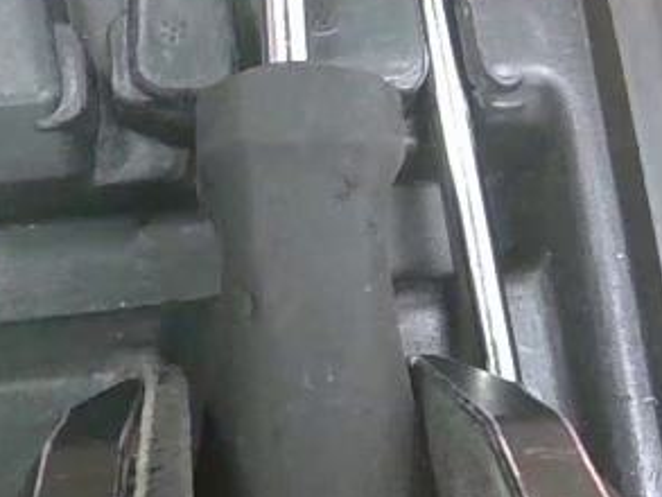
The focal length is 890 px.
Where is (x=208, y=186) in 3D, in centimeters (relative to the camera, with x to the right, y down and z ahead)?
(-1.3, -0.6, 9.0)

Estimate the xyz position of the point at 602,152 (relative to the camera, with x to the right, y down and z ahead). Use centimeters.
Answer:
(3.4, -1.2, 11.6)

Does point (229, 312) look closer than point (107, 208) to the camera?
Yes

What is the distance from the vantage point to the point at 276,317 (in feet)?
0.273

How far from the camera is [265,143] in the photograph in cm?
8.7

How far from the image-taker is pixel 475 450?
0.078m

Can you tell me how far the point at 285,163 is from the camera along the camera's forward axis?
8.6cm

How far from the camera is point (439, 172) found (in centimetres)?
11.9

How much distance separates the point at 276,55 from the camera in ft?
0.349

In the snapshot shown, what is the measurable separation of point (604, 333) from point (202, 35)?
0.205 ft

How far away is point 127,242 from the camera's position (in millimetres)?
121

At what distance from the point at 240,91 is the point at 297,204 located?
13mm

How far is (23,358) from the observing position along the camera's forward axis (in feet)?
0.343

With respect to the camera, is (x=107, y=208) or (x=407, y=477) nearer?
(x=407, y=477)

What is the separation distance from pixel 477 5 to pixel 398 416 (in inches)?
2.35

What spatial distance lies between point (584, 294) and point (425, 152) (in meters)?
0.027

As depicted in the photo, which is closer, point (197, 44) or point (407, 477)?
point (407, 477)

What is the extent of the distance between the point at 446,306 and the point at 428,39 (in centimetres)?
3.5

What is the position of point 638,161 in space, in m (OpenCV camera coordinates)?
(0.036, -0.010, 0.112)

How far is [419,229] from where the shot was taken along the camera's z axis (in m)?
0.120

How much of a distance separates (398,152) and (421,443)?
0.096 feet
